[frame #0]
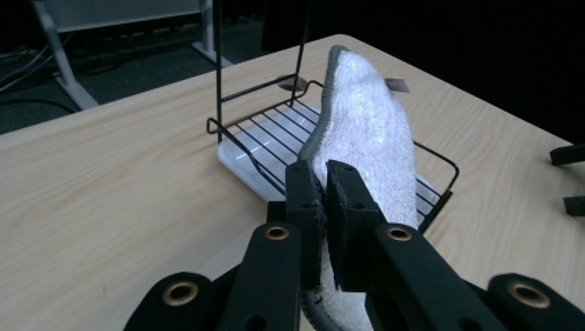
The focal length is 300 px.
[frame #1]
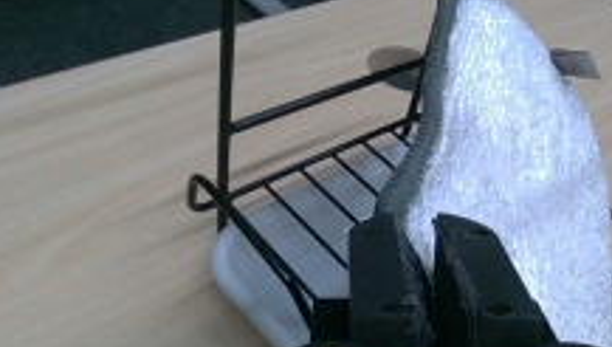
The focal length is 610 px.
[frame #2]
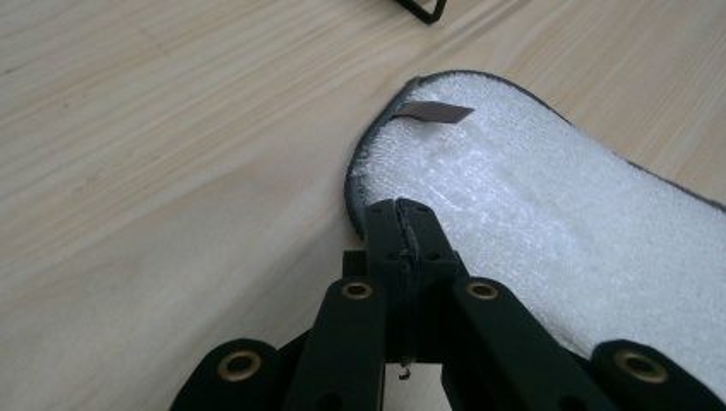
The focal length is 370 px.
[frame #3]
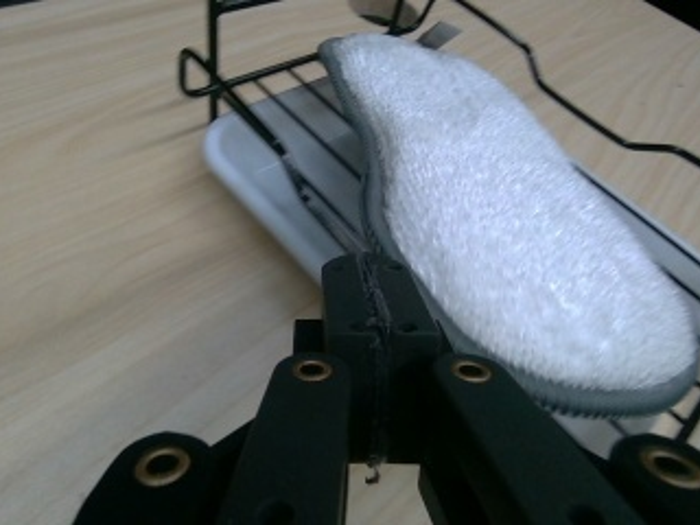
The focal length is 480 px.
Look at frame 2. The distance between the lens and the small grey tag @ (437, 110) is 0.147 m.
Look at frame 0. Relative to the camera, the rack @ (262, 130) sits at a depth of 0.318 m.
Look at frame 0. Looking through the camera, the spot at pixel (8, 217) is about 0.229 m away.
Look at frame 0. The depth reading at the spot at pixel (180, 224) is 0.248 m.
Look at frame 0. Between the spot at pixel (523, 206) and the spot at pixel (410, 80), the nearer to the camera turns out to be the spot at pixel (523, 206).
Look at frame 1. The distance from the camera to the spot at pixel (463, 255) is 0.089 m.
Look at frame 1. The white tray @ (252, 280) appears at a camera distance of 0.221 m.
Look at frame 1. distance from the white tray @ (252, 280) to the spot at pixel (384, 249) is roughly 0.134 m
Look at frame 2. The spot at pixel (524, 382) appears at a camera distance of 0.049 m.
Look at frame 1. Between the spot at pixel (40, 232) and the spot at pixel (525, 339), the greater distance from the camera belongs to the spot at pixel (40, 232).
